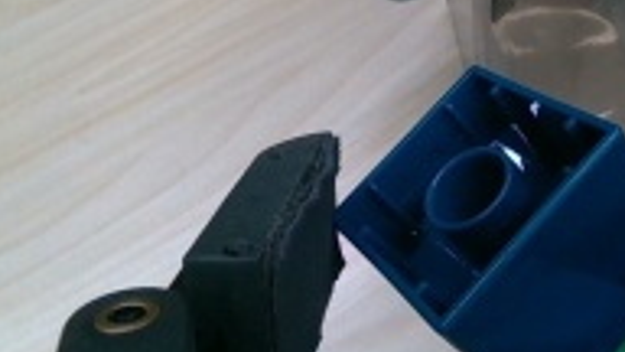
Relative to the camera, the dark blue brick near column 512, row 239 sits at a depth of 0.083 metres.
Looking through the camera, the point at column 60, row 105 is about 0.331 metres away.
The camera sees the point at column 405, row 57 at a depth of 0.315 metres.
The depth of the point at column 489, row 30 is 0.189 metres.
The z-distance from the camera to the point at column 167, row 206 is 0.293 metres.
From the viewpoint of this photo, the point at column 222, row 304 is 0.075 metres away.
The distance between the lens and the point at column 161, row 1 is 0.357 metres.
